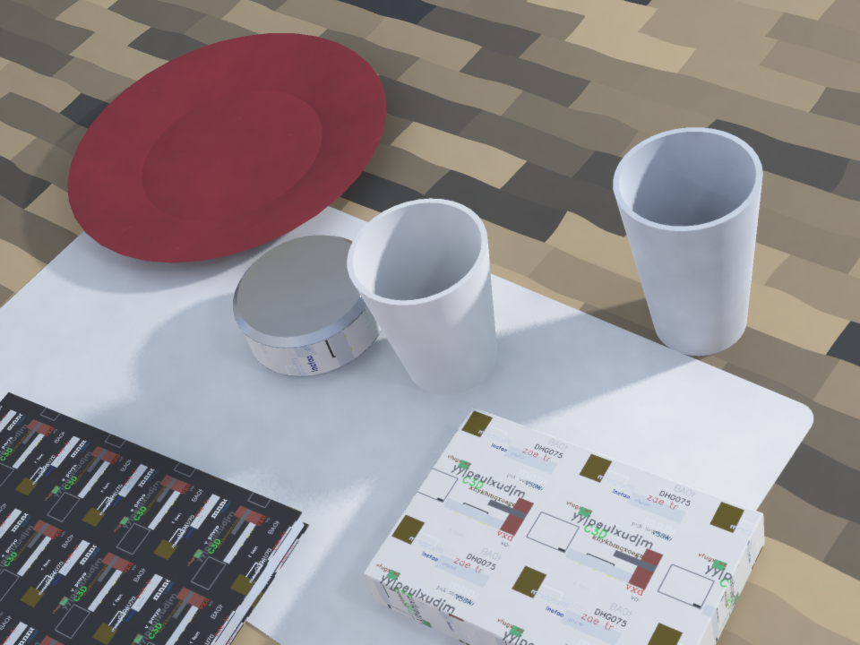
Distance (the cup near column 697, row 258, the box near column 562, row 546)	15.1 cm.
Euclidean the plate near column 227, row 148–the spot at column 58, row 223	12.5 cm.
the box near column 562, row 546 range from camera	59.2 cm.
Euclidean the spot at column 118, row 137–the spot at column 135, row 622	38.7 cm.
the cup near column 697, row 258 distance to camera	61.1 cm.
